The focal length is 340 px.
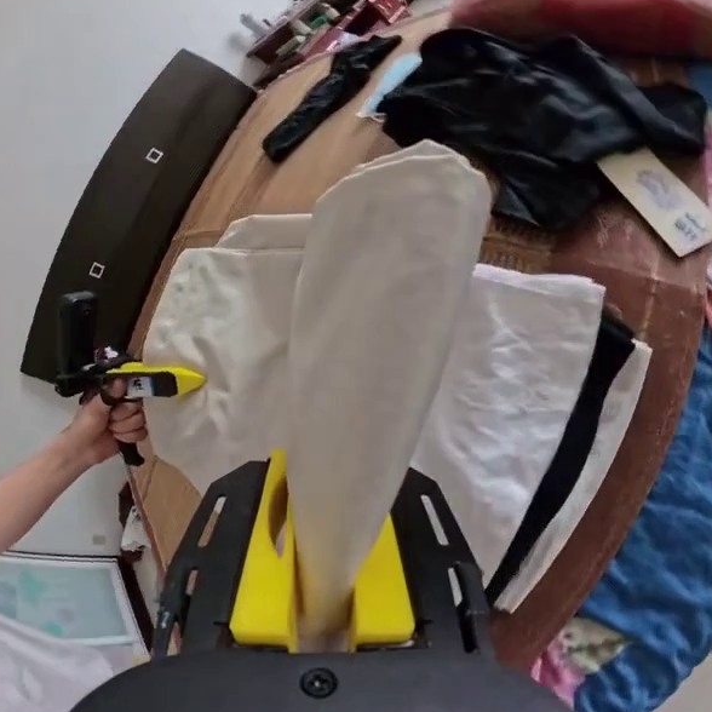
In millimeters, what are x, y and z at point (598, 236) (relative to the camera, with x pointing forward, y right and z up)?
(258, 216, 113)

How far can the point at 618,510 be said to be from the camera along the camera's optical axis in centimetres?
19.6

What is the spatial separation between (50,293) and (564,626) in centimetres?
193.7

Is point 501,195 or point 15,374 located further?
point 15,374

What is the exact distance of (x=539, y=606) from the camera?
0.201 meters

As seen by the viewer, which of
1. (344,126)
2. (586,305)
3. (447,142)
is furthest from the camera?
(344,126)

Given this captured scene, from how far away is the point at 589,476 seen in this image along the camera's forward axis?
0.705 feet

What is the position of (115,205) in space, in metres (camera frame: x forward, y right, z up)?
(1.236, -1.044, 0.728)

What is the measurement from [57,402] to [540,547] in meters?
2.099

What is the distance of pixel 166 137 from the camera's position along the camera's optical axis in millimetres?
1245

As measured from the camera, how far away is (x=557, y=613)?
0.623 ft

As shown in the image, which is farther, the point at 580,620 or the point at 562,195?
the point at 562,195

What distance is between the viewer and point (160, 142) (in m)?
1.239

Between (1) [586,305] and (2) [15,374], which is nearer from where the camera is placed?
(1) [586,305]

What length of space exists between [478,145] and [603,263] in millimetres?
191

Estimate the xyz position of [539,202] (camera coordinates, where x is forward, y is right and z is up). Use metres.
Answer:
(0.290, 0.175, 0.149)

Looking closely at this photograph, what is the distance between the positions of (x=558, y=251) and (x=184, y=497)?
71.8cm

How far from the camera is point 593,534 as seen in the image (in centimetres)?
20.0

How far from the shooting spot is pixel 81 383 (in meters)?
0.300

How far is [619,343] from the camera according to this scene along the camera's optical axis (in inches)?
7.53

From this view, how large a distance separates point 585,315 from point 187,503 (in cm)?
68.1

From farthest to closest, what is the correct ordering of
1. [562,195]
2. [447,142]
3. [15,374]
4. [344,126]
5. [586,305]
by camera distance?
[15,374], [344,126], [447,142], [562,195], [586,305]

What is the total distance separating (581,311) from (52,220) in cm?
184.4
